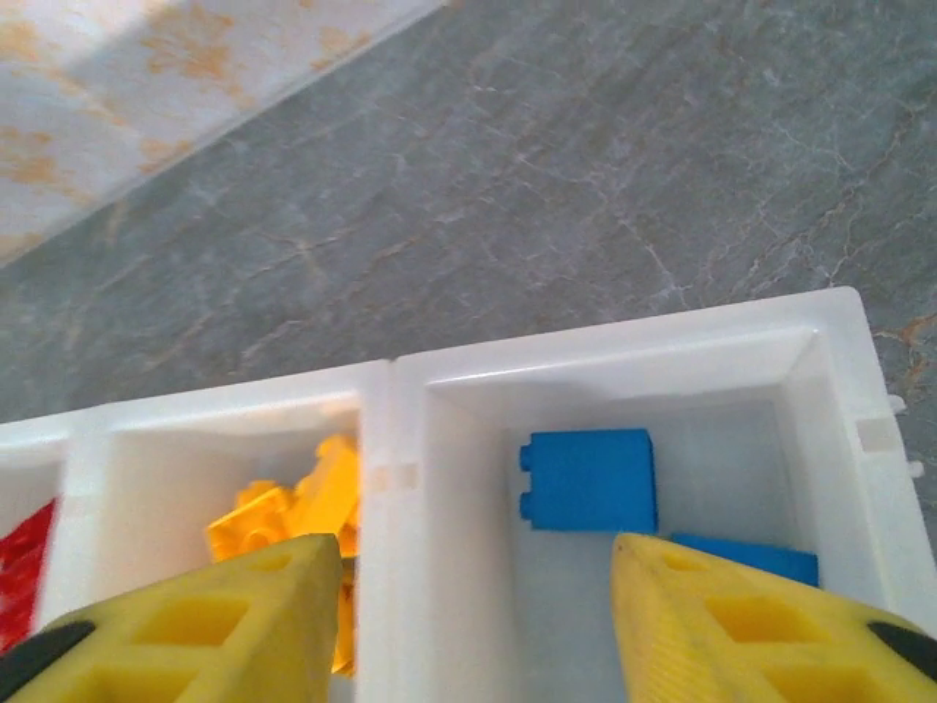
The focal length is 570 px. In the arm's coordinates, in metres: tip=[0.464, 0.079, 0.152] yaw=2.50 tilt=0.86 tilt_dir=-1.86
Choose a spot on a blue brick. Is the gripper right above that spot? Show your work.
Blue brick: pixel (586, 479)
Going straight down, the gripper lands at: (608, 555)
Offset right in the image ≈ 0.000 m
Offset up in the image ≈ 0.023 m
Image right, in the arm's axes = (cos(yaw), sin(yaw)) = (cos(2.50), sin(2.50)) = (-0.801, 0.598)
Image up, in the arm's axes = (-sin(yaw), cos(yaw)) = (-0.598, -0.801)
Move = offset right · image right + offset up · image up = 0.000 · (-0.801, 0.598) + 0.023 · (-0.598, -0.801) = (-0.014, -0.018) m
Goal = tip + move = (0.464, 0.079) + (-0.014, -0.018) = (0.450, 0.061) m
Distance to move = √((-0.014)² + (-0.018)²) = 0.023 m
Lined up (within 0.02 m)? 0.023 ≥ 0.02, so no
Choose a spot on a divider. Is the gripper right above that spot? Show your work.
Divider: pixel (393, 484)
Going straight down, the gripper lands at: (608, 555)
Offset right in the image ≈ -0.043 m
Offset up in the image ≈ 0.019 m
Image right, in the arm's axes = (cos(yaw), sin(yaw)) = (cos(2.50), sin(2.50)) = (-0.801, 0.598)
Image up, in the arm's axes = (-sin(yaw), cos(yaw)) = (-0.598, -0.801)
Move = offset right · image right + offset up · image up = -0.043 · (-0.801, 0.598) + 0.019 · (-0.598, -0.801) = (0.023, -0.041) m
Goal = tip + move = (0.464, 0.079) + (0.023, -0.041) = (0.487, 0.038) m
Distance to move = √(0.023² + (-0.041)²) = 0.047 m
Lined up (within 0.02 m)? 0.047 ≥ 0.02, so no
